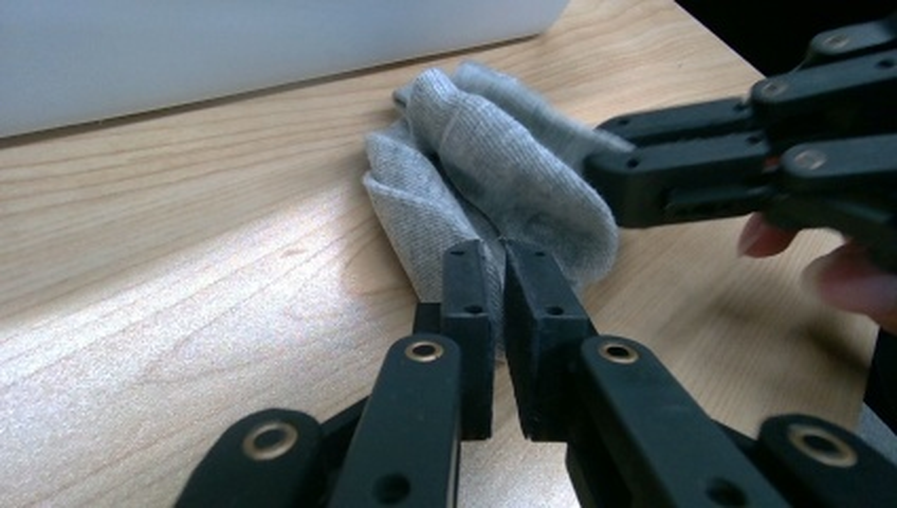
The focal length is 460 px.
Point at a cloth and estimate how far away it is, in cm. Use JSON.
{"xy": [477, 157], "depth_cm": 10.2}
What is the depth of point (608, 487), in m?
0.06
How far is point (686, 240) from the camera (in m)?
0.20
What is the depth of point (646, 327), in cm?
15.4
